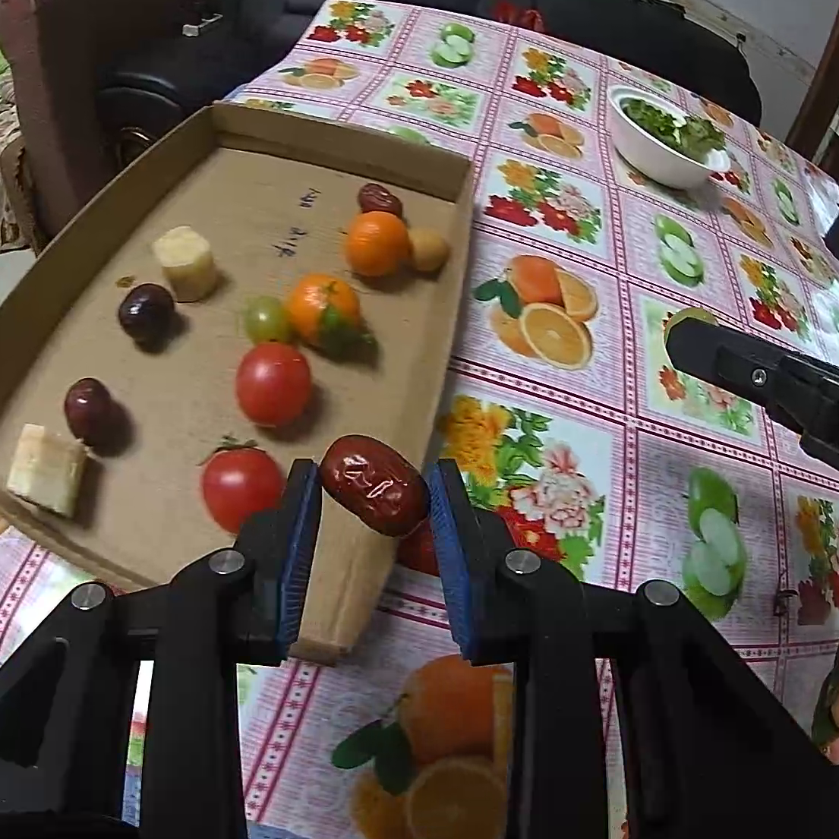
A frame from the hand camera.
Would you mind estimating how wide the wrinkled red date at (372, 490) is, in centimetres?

~2.0 centimetres

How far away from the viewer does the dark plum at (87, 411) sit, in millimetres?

~169 millimetres

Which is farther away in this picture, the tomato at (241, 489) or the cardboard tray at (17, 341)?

the cardboard tray

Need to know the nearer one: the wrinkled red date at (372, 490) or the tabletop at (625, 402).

the wrinkled red date

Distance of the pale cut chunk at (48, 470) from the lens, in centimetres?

~14.9 centimetres

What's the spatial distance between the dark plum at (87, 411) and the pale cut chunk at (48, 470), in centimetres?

~3.1 centimetres

